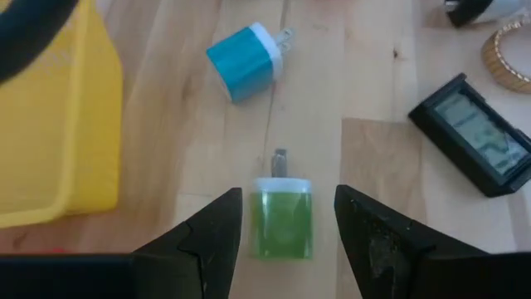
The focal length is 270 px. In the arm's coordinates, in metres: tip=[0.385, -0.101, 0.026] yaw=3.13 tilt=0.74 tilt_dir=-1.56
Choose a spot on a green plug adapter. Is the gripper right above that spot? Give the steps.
Green plug adapter: at (282, 218)
Where the gripper would land: (291, 201)
Gap right in the picture ≈ -0.004 m
Gap up in the picture ≈ -0.007 m
Picture right, in the arm's axes = (cos(yaw), sin(yaw)) = (cos(3.13), sin(3.13)) = (-1.000, 0.012)
Picture up, in the arm's axes = (-sin(yaw), cos(yaw)) = (-0.012, -1.000)
Move = gap right · picture right + gap up · picture up = -0.004 · (-1.000, 0.012) + (-0.007) · (-0.012, -1.000) = (0.004, 0.007) m
Target = tip + move = (0.385, -0.101) + (0.004, 0.007) = (0.389, -0.094) m
Distance to move = √(0.004² + 0.007²) = 0.008 m
Lined up (within 0.02 m)? 0.008 < 0.02, so yes
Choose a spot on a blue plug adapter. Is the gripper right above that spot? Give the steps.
Blue plug adapter: at (246, 61)
Where the gripper would land: (291, 201)
Gap right in the picture ≈ -0.021 m
Gap up in the picture ≈ 0.073 m
Picture right, in the arm's axes = (cos(yaw), sin(yaw)) = (cos(3.13), sin(3.13)) = (-1.000, 0.012)
Picture up, in the arm's axes = (-sin(yaw), cos(yaw)) = (-0.012, -1.000)
Move = gap right · picture right + gap up · picture up = -0.021 · (-1.000, 0.012) + 0.073 · (-0.012, -1.000) = (0.020, -0.073) m
Target = tip + move = (0.385, -0.101) + (0.020, -0.073) = (0.405, -0.174) m
Distance to move = √(0.020² + (-0.073)²) = 0.076 m
Lined up (within 0.02 m)? 0.076 ≥ 0.02, so no
